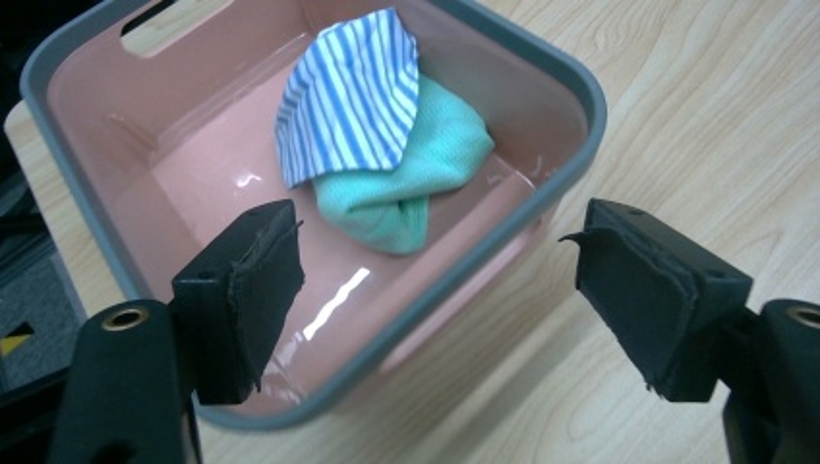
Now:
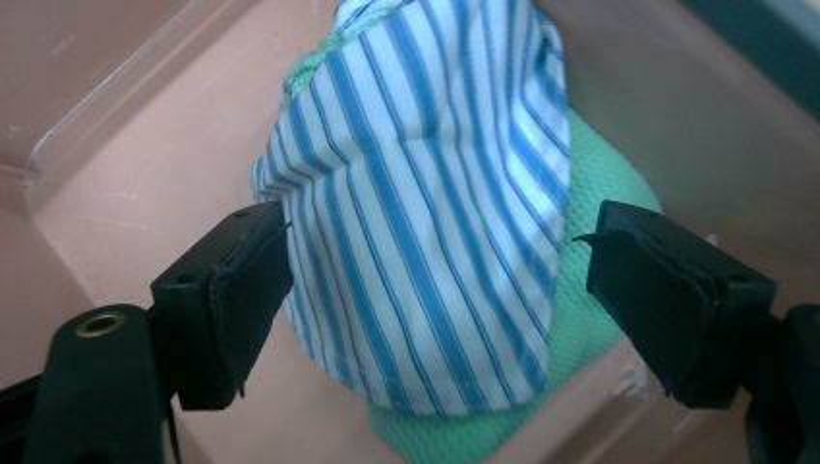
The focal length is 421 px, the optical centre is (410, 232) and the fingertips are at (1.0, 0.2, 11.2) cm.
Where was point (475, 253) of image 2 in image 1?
[368, 112]
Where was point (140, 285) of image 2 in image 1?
[204, 199]
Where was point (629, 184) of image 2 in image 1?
[464, 107]
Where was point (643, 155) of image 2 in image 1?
[471, 98]
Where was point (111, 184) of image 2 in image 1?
[197, 150]
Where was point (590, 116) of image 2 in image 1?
[444, 82]
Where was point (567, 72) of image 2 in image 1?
[421, 55]
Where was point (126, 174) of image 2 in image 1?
[207, 145]
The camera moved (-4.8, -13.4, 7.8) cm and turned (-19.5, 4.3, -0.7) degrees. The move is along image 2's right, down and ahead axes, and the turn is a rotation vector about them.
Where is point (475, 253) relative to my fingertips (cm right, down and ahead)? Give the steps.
In image 1: (368, 112)
Lens distortion: small
With the camera's turn undone = (368, 112) rotated by (19.5, -4.3, 0.7) degrees = (328, -71)
Parallax in y = -71 - 253 = -324 px
Pixels from centre = -71 - 232 = -303 px
Depth = (focal length * move down - pixels from centre * move ahead) / parallax = (421 * (-13.4) - (-303) * 7.8) / (-324) = (-5641.4 - (-2363.4)) / (-324) = -3278 / (-324) = 10.1 cm
Right of the camera = (x - centre x) * depth / focal length = (475 - 410) * 10.1 / 421 = 1.6 cm
Down from the camera = (y - centre y) * depth / focal length = (253 - 232) * 10.1 / 421 = 0.5 cm
From the fingertips = (right, down, depth) - fingertips = (1.6, 0.5, 10.1) - (1.0, 0.2, 11.2) = (0.6, 0.3, -1.1) cm
Between the fingers? yes
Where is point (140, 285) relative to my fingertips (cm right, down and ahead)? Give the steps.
In image 1: (204, 199)
Lens distortion: small
With the camera's turn undone = (204, 199) rotated by (19.5, -4.3, 0.7) degrees = (142, 36)
Parallax in y = 36 - 285 = -249 px
Pixels from centre = 36 - 232 = -196 px
Depth = (focal length * move down - pixels from centre * move ahead) / parallax = (421 * (-13.4) - (-196) * 7.8) / (-249) = (-5641.4 - (-1528.8)) / (-249) = -4112.6 / (-249) = 16.5 cm
Right of the camera = (x - centre x) * depth / focal length = (140 - 410) * 16.5 / 421 = -10.6 cm
Down from the camera = (y - centre y) * depth / focal length = (285 - 232) * 16.5 / 421 = 2.1 cm
From the fingertips = (right, down, depth) - fingertips = (-10.6, 2.1, 16.5) - (1.0, 0.2, 11.2) = (-11.6, 1.9, 5.3) cm
Between the fingers? no
